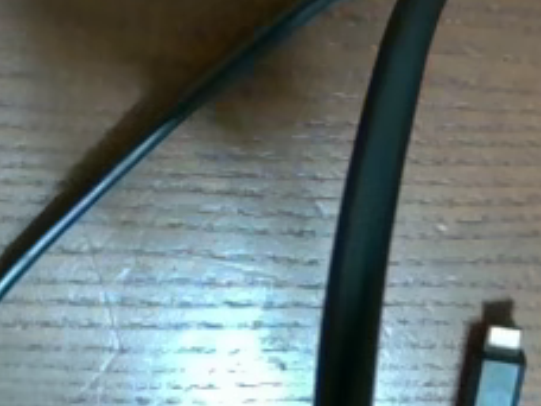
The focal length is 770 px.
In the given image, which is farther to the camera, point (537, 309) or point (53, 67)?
point (537, 309)

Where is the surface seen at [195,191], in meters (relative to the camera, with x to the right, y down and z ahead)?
(-0.013, -0.002, 0.137)

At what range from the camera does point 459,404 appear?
15.6cm

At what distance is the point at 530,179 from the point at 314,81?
4.5cm

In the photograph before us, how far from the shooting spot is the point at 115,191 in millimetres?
136

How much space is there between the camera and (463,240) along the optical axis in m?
0.14

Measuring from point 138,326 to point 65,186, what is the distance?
0.096 feet

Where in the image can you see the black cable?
(390, 155)

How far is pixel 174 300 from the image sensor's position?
0.14m

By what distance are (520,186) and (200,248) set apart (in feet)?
0.20

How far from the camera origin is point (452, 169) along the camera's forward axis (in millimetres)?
139

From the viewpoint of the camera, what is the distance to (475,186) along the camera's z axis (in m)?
0.14

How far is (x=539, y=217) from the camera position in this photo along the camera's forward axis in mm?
144

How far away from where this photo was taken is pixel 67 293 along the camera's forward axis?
0.14 meters

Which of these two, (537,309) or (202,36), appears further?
(537,309)

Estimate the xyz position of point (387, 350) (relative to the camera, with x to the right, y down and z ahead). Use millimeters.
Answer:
(23, 29, 150)
